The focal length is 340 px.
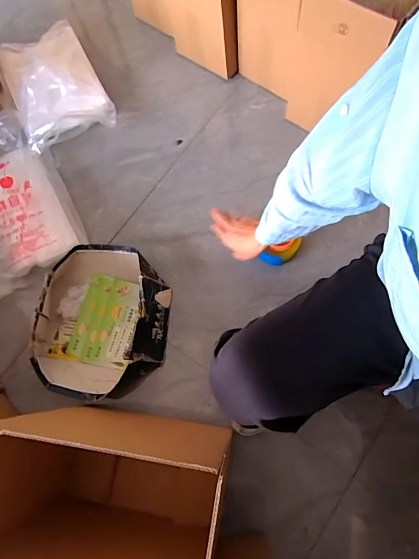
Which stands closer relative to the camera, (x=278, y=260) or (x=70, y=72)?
(x=278, y=260)

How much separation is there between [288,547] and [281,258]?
609 mm

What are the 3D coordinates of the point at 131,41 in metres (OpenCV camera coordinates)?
(-0.235, -0.726, 1.105)

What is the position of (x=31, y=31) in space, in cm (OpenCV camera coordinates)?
(-56.4, -78.7, 116.5)

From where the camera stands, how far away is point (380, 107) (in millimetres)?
305

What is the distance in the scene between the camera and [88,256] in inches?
33.31

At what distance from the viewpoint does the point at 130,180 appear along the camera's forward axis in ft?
3.098

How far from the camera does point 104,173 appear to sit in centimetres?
95.9

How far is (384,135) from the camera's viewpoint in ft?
0.998

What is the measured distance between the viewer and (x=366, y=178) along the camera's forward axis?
1.116ft

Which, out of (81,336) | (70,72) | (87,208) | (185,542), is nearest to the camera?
(185,542)

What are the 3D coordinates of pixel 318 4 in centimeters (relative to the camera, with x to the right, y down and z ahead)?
(20.7, -51.3, 66.1)

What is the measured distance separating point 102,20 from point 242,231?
91.9 cm

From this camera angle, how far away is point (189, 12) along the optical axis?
3.060 ft

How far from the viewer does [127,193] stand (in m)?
0.932

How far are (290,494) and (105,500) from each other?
0.392m

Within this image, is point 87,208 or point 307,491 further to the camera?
point 87,208

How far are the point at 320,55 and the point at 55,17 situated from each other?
92.3 cm

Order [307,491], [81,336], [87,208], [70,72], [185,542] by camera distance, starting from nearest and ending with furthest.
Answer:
[185,542] < [307,491] < [81,336] < [87,208] < [70,72]

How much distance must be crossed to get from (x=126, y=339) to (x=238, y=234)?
0.363 m

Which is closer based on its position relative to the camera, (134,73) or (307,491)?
(307,491)

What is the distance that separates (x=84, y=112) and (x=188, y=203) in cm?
37.6

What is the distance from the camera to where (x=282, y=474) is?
2.294 feet
